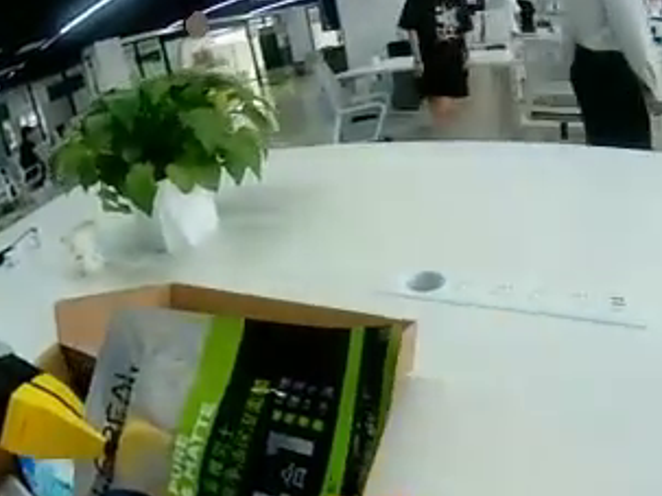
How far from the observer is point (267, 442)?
141 mm

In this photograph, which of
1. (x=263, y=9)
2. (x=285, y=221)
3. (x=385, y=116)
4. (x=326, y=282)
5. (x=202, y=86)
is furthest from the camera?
(x=263, y=9)

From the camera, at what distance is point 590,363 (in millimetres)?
339

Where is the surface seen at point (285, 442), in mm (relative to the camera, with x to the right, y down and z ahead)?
(-15, 62, 138)

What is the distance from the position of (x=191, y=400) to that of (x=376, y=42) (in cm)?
559.0

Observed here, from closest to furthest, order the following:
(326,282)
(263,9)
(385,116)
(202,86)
1. (326,282)
2. (202,86)
3. (385,116)
4. (263,9)

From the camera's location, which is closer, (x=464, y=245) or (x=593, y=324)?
(x=593, y=324)

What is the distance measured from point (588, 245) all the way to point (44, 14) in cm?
615.3

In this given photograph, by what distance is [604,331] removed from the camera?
369 millimetres

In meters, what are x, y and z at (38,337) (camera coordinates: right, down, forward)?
(-0.456, 0.125, 0.601)

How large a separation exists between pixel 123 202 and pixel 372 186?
442 millimetres

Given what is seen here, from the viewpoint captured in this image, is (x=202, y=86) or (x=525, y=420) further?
(x=202, y=86)

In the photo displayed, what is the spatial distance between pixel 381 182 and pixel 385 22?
16.043 feet

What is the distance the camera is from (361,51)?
17.106 ft

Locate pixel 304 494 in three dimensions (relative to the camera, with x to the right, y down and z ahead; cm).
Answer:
(-0.9, 7.6, 12.9)

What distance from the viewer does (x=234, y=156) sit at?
2.341ft

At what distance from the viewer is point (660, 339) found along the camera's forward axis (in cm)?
33.6

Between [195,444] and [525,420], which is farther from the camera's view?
[525,420]

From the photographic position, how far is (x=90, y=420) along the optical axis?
0.185 metres

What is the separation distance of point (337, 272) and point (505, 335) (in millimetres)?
238

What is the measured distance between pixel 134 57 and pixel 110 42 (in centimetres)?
44.3

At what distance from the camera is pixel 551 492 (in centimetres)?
24.5

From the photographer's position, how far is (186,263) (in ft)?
2.308
